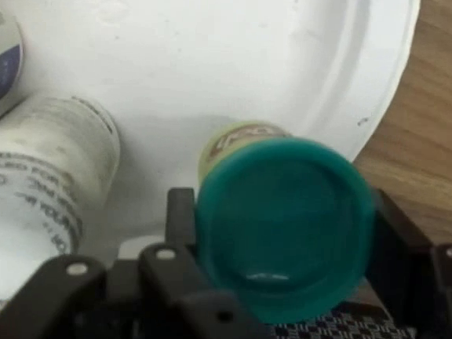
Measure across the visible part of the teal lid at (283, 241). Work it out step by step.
True size ≈ 4.9 cm
Endpoints: (278, 324), (290, 134)
Size in the image = √((290 - 278)² + (324 - 134)²) = 190 px
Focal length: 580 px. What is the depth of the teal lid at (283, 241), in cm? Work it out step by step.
Distance = focal length · true size / size in the image = 580 · 4.9 / 190 = 15.0 cm
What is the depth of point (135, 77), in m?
0.215
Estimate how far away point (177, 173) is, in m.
0.226
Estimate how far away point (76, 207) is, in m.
0.149
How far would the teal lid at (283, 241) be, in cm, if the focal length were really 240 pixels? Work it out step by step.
Distance = focal length · true size / size in the image = 240 · 4.9 / 190 = 6.2 cm
